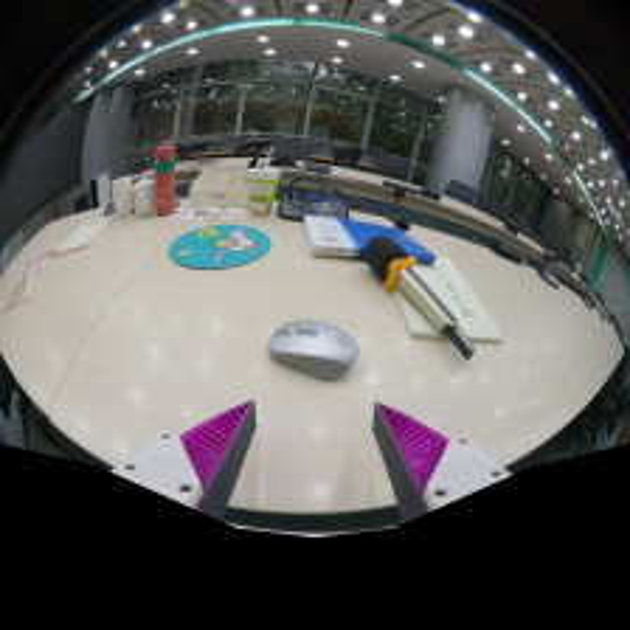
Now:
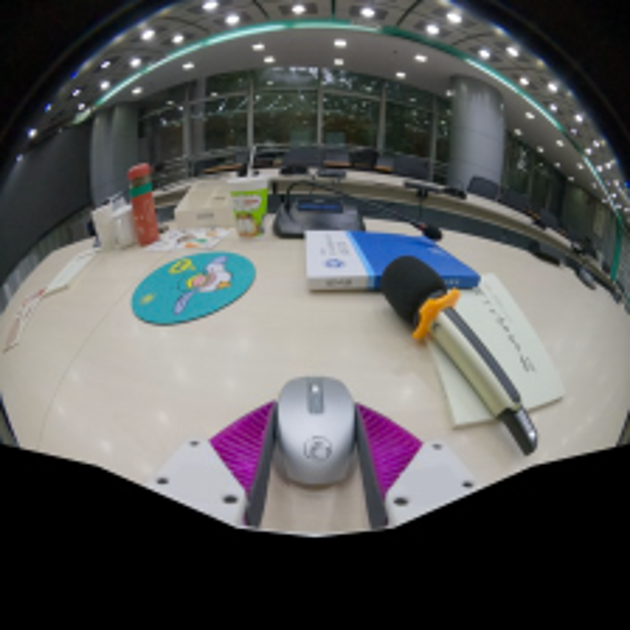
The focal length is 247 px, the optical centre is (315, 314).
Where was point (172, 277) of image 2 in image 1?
[202, 239]
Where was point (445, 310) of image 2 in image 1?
[405, 268]
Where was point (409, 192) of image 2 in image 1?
[387, 191]
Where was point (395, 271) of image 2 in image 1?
[373, 244]
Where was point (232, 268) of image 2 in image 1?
[251, 236]
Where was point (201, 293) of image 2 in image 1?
[232, 251]
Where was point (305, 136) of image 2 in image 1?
[289, 127]
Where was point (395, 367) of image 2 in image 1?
[373, 301]
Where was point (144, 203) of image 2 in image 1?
[167, 179]
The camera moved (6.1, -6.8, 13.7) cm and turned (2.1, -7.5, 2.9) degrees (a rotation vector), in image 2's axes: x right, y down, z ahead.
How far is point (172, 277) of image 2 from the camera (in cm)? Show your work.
Same point in image 1: (202, 239)
Lens distortion: too large to triangulate
Depth ≈ 37.7 cm
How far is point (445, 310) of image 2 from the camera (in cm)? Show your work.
Same point in image 1: (405, 268)
Lens distortion: too large to triangulate
Depth ≈ 23.4 cm
